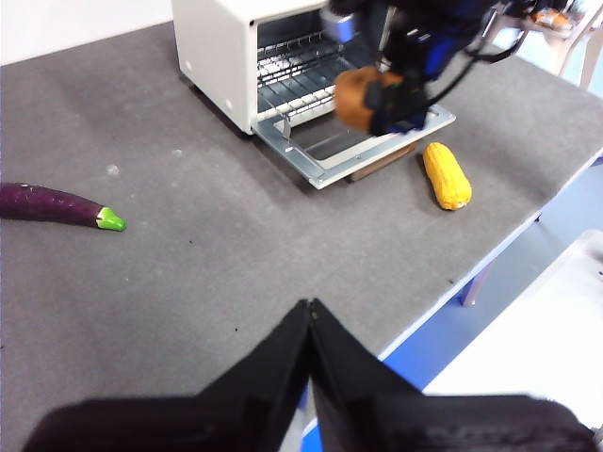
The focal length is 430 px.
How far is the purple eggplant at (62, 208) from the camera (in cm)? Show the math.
True span ~ 3.6 cm
Edges: (61, 221), (64, 192)
Apparent span = sqrt((64 - 61)**2 + (221 - 192)**2) = 29 px
Distance = focal length * true span / apparent span = 430 * 3.6 / 29 = 53.4 cm
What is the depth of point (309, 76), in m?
0.76
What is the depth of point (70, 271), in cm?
49.7
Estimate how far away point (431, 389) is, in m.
0.45
